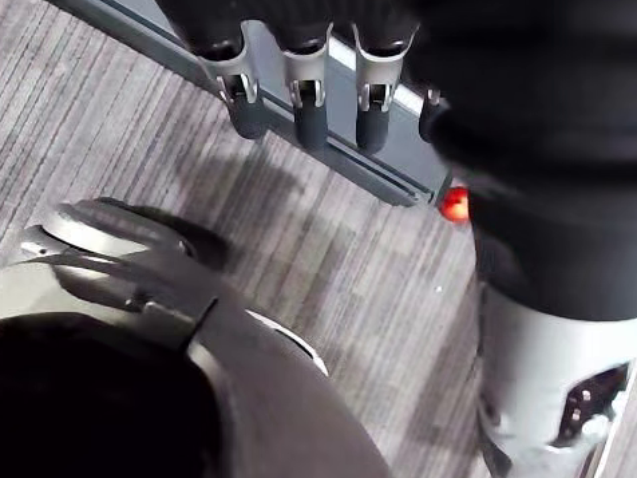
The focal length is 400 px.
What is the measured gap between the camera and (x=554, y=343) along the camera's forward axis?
3.50 inches

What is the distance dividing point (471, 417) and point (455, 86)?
81.6 centimetres

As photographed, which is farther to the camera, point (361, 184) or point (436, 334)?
point (436, 334)

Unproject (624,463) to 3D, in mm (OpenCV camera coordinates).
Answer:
(704, 518, 876)

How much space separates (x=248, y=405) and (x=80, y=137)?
0.517 m

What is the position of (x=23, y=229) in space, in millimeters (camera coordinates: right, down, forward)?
(-365, -11, 548)

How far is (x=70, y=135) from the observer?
55.1cm

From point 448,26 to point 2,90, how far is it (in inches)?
24.73

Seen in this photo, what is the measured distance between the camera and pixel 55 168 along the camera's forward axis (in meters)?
0.550

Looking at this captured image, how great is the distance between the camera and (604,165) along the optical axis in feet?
0.197

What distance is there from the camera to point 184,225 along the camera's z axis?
59.7cm

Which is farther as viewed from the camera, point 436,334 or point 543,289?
point 436,334

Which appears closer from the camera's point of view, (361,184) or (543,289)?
(543,289)

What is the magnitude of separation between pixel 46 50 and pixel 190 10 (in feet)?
1.850

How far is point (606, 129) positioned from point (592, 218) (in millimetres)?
16

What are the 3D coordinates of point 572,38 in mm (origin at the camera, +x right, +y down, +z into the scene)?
(33, -26, 51)

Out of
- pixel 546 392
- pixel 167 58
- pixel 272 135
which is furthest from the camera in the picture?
pixel 272 135

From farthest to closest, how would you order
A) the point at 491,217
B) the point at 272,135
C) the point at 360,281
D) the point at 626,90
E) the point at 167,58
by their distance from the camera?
the point at 360,281
the point at 272,135
the point at 167,58
the point at 491,217
the point at 626,90

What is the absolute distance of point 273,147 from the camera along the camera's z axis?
0.620 m

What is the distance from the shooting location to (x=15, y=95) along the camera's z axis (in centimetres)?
53.2

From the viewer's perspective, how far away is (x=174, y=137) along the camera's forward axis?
58.4 centimetres

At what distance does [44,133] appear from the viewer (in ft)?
1.784
